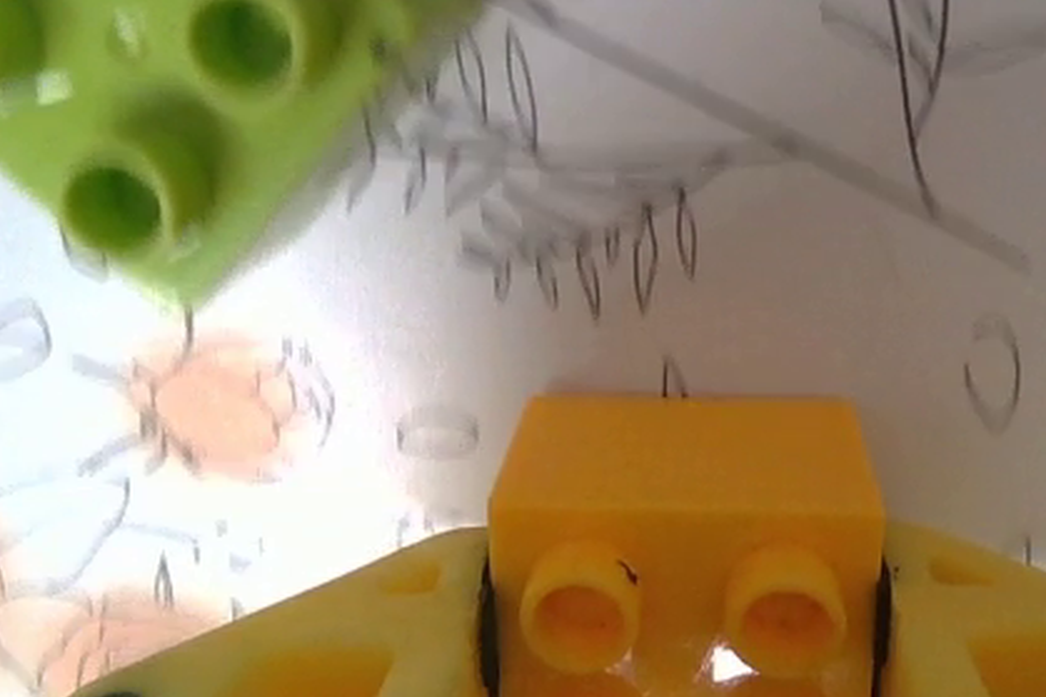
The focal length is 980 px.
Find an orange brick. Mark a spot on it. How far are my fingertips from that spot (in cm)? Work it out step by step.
Where the fingertips would meet: at (681, 578), depth ~ 9.3 cm
Orange brick: at (670, 533), depth ~ 7.7 cm
Forward = object depth - fingertip depth = 7.7 - 9.3 = -1.6 cm
Right of the fingertips ~ -0.1 cm
Down from the fingertips ~ -1.0 cm
Straight-line distance = sqrt(forward**2 + right**2 + down**2) = sqrt((-1.6)**2 + (-0.1)**2 + (-1.0)**2) = 1.9 cm
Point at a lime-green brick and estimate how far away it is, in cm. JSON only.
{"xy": [153, 6], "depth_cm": 6.9}
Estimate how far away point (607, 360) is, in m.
0.096
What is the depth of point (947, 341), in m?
0.093
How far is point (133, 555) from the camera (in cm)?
10.6
